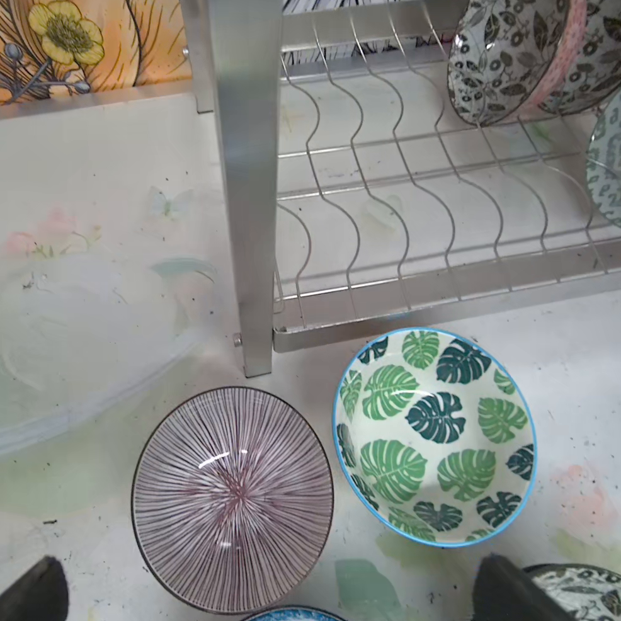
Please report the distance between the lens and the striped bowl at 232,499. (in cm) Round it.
28cm, roughly.

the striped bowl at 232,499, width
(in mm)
Just about 114mm.

